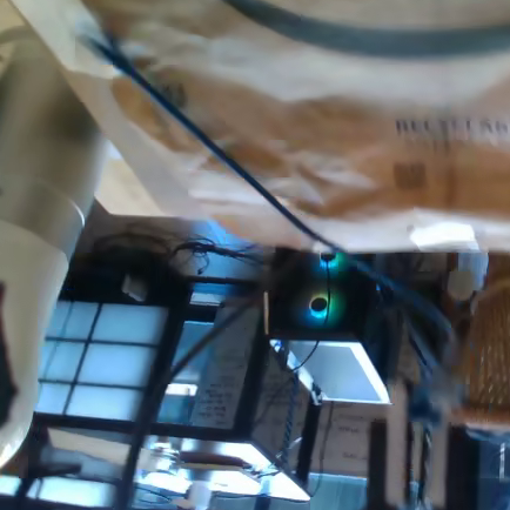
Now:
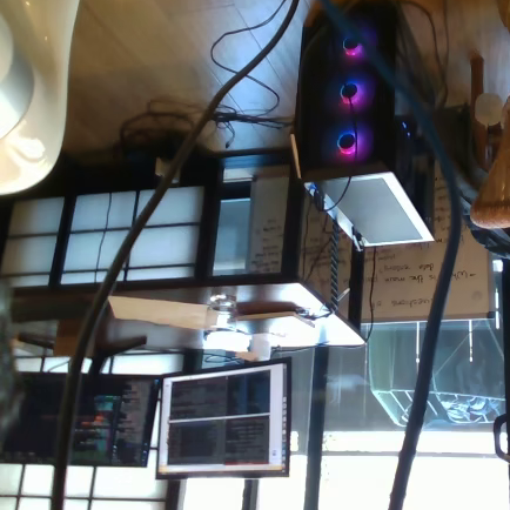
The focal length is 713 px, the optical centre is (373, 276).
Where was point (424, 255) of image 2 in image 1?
[380, 409]
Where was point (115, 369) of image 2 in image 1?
[43, 494]
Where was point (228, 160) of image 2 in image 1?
[198, 285]
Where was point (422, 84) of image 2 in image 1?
hidden
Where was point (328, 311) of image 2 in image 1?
[276, 470]
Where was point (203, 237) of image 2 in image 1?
[159, 360]
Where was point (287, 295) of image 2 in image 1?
[235, 451]
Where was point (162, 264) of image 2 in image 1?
[112, 384]
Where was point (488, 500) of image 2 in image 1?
out of view
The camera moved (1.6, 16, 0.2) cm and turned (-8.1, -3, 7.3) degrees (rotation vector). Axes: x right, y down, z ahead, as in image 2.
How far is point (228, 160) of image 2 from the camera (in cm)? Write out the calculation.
Same point in image 1: (198, 285)
Lens distortion: small
Corrected for the turn = (198, 285) rotated by (8.1, 3, -7.3) degrees = (232, 204)
Shift in y = 204 − 160 = 44 px
Pixels from centre = 204 − 276 = -72 px
Depth = (focal length × move down − pixels from centre × move ahead) / shift = (713 × 16 − (-72) × 0.2) / 44 = (11408 − (-14.4)) / 44 = 11422.4 / 44 = 259.6 cm
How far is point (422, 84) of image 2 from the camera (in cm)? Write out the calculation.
Same point in image 1: hidden, so can't triangulate
Depth ≈ 210.0 cm
